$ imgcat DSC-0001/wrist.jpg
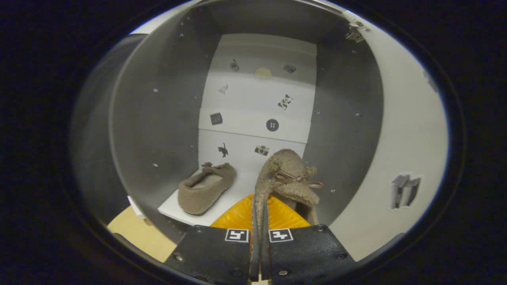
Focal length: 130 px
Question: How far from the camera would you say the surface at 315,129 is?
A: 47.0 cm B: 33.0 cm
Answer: B: 33.0 cm

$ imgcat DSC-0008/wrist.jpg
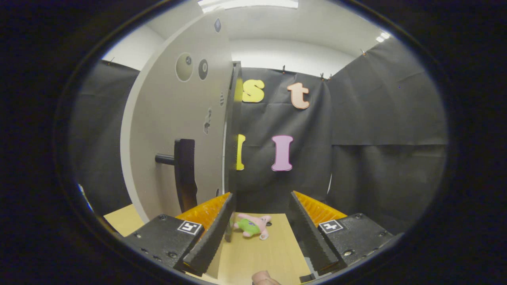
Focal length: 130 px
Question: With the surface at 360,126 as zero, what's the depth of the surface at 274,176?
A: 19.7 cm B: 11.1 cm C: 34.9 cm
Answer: C: 34.9 cm

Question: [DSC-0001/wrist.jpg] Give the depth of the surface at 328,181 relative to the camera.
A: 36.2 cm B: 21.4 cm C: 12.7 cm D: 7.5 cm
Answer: B: 21.4 cm

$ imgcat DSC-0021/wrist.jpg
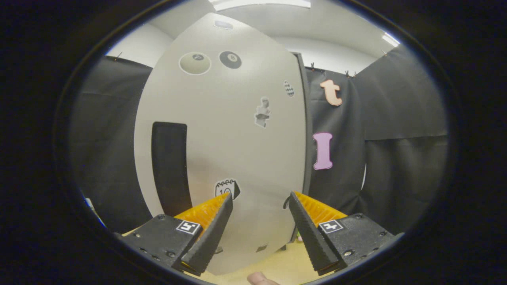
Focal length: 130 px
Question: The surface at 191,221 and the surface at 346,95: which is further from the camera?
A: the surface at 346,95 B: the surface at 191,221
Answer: A: the surface at 346,95

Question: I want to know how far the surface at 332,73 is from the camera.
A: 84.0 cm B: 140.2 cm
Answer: A: 84.0 cm

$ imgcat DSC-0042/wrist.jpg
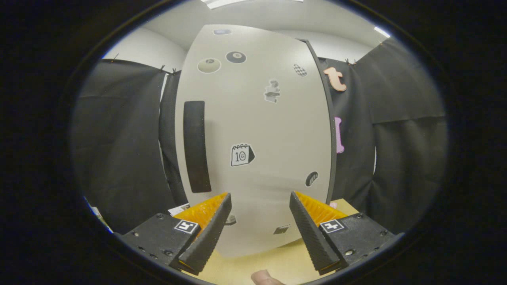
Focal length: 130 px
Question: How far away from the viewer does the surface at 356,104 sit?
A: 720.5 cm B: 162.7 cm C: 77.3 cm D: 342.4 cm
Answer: C: 77.3 cm

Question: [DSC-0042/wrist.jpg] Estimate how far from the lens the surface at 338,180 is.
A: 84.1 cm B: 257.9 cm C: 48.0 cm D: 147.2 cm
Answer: A: 84.1 cm

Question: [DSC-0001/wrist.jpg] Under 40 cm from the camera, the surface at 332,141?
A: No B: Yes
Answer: B: Yes

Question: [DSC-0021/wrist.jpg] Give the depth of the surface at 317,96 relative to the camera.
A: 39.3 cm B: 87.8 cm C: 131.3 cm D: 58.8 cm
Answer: B: 87.8 cm

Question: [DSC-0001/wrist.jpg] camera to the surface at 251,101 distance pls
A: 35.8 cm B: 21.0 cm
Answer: A: 35.8 cm

